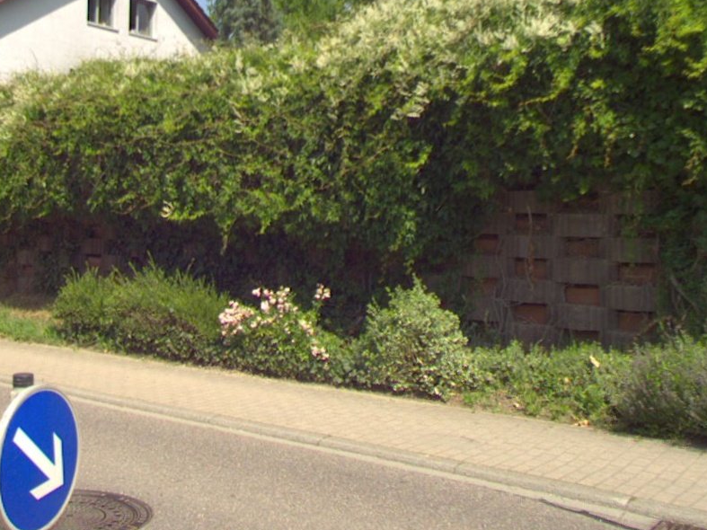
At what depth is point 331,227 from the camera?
9106mm

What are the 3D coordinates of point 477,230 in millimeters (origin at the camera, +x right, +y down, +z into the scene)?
(1139, -331, 9036)

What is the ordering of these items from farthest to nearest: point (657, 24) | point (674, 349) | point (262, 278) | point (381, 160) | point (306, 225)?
point (262, 278) → point (306, 225) → point (381, 160) → point (674, 349) → point (657, 24)

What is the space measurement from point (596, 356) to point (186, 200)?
4.41m

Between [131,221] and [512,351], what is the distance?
16.0ft

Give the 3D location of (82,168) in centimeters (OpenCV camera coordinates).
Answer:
(-329, -113, 1054)

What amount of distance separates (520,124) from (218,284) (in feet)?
13.2

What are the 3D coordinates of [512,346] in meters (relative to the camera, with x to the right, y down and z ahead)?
(1.40, 0.71, 8.85)

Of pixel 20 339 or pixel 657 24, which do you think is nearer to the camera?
pixel 657 24

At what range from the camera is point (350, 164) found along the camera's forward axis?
8870mm

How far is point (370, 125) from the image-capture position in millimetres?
8717

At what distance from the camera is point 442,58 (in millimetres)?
8323

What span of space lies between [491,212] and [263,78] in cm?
262

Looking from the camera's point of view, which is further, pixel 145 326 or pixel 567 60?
pixel 145 326

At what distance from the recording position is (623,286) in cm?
843

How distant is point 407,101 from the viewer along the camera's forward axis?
8.47 metres

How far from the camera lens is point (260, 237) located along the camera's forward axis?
32.8 feet

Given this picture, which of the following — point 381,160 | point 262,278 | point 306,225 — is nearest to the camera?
point 381,160

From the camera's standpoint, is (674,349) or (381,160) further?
(381,160)

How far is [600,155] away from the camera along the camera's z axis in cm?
800

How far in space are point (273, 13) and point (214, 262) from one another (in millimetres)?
18993

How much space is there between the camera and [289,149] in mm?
9205

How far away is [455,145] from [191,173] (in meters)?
3.04
